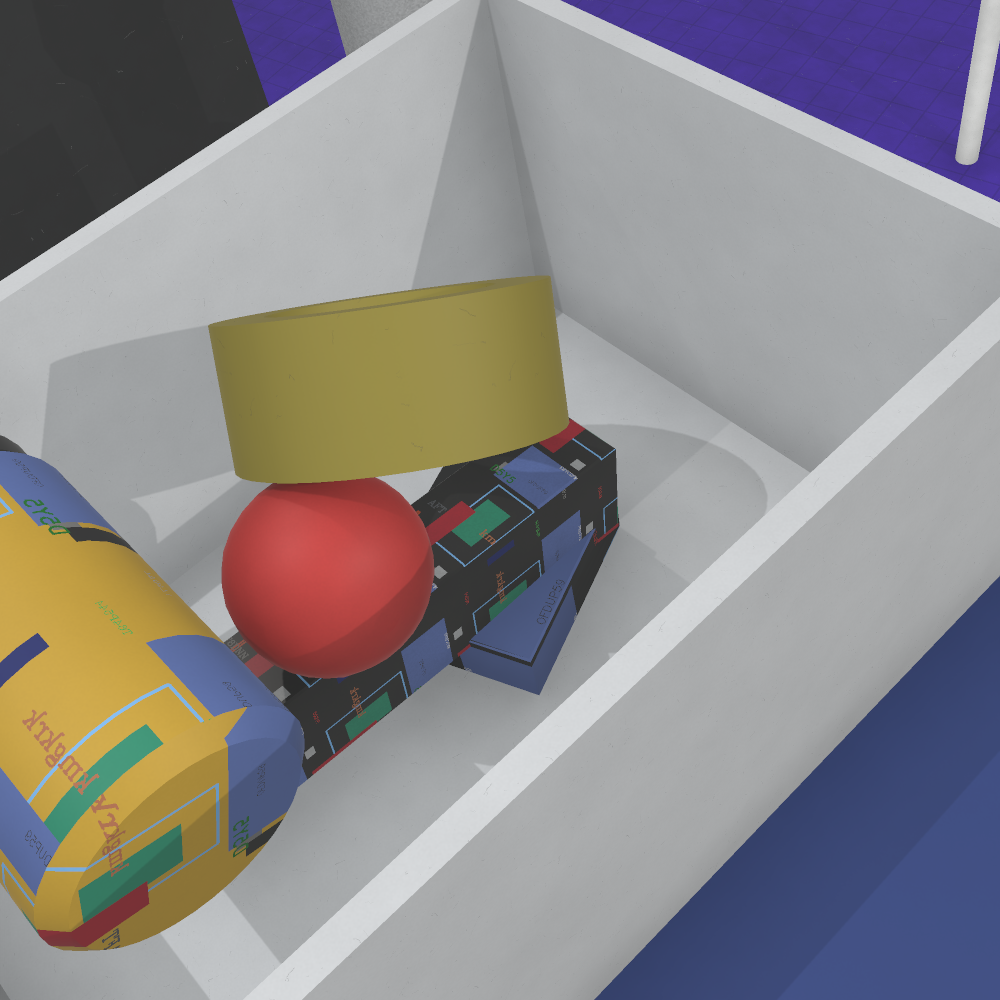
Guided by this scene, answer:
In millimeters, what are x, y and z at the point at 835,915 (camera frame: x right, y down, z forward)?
(113, 140, 425)

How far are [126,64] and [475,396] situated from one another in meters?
0.529

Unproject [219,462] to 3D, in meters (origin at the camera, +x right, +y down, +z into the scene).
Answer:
(-0.117, -0.016, 0.527)

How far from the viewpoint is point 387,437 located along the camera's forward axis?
0.365m

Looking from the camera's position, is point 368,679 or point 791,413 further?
point 791,413

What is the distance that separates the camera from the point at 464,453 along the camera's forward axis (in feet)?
1.216

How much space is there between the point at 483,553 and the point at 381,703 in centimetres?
6.6

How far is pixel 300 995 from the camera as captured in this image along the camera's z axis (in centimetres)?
26.6

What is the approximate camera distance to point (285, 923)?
0.449 meters

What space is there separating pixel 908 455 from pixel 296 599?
0.584 feet

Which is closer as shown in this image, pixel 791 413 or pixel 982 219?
pixel 982 219

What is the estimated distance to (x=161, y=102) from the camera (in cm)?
81.8

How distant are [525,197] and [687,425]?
0.125 meters

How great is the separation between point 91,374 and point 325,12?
178.9cm

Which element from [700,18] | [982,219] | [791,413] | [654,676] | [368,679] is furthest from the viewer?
[700,18]

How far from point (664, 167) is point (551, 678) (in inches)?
7.83

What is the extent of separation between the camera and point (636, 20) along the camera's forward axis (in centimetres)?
192.9

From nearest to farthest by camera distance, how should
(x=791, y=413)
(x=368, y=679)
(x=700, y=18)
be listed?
(x=368, y=679) → (x=791, y=413) → (x=700, y=18)

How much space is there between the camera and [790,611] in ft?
1.133

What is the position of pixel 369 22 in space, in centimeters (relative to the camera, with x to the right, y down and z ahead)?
(-6.2, -22.5, 59.6)

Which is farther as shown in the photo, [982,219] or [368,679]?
[368,679]

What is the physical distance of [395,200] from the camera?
1.690ft

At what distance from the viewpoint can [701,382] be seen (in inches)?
21.71
